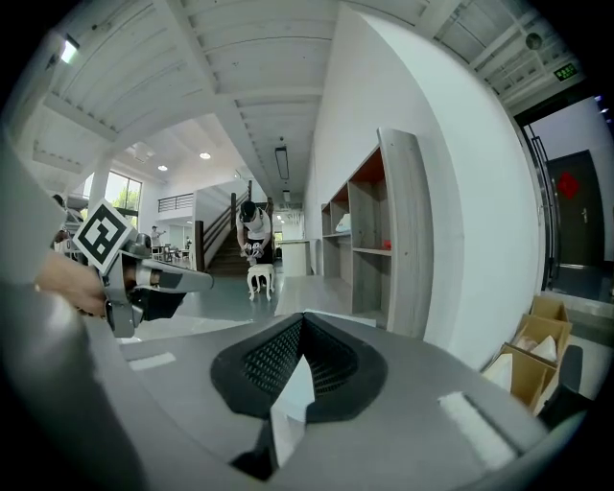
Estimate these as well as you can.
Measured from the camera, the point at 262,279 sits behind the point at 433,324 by 182.0cm.
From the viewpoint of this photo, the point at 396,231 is 29.3cm away.
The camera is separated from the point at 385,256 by 53.4cm.
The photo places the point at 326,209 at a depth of 107.1cm.
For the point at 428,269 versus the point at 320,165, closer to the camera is the point at 428,269.
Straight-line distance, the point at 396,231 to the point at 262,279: 208.2cm.
